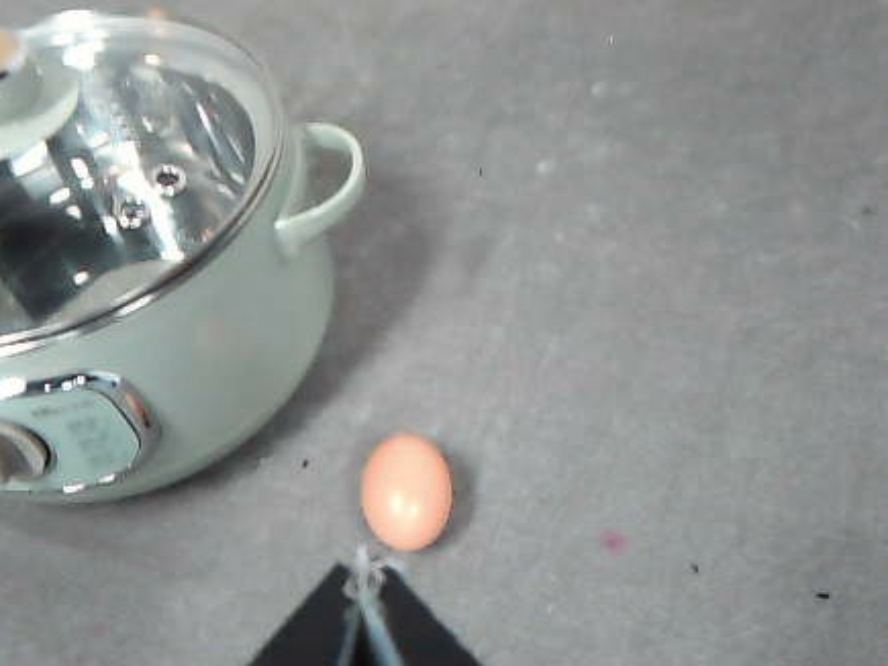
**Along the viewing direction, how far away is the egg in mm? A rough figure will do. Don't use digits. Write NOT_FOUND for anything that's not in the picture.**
Four hundred fourteen millimetres

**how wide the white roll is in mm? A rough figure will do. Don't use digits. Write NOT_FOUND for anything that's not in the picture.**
NOT_FOUND

